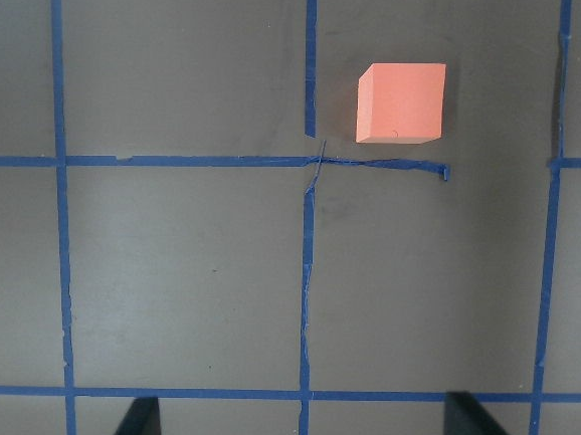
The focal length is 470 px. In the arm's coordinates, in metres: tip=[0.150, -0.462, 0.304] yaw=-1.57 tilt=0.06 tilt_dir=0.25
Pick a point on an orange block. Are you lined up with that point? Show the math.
Orange block: pixel (404, 102)
Spot straight below the gripper: (283, 279)
Offset right in the picture ≈ 0.103 m
Offset up in the picture ≈ 0.156 m
Picture right, in the arm's axes = (cos(yaw), sin(yaw)) = (cos(-1.57), sin(-1.57)) = (0.001, -1.000)
Picture up, in the arm's axes = (-sin(yaw), cos(yaw)) = (1.000, 0.001)
Move = offset right · picture right + offset up · picture up = 0.103 · (0.001, -1.000) + 0.156 · (1.000, 0.001) = (0.156, -0.103) m
Goal = tip + move = (0.150, -0.462) + (0.156, -0.103) = (0.306, -0.565) m
Distance to move = √(0.156² + (-0.103)²) = 0.187 m
Lined up (within 0.02 m)? 0.187 ≥ 0.02, so no
